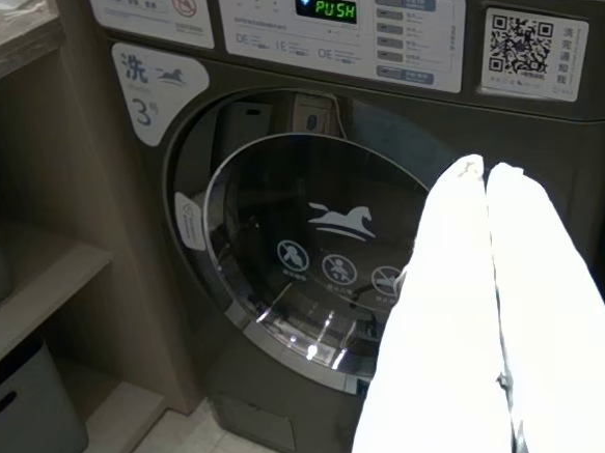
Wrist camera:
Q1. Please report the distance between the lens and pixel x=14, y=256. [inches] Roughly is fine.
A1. 48 inches

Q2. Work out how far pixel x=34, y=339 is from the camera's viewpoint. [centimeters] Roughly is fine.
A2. 123 centimeters

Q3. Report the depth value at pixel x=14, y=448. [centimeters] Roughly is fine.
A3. 124 centimeters

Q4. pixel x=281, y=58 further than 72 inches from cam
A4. No

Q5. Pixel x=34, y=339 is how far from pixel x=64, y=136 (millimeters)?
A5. 372 millimeters

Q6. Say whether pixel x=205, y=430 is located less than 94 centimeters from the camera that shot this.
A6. No

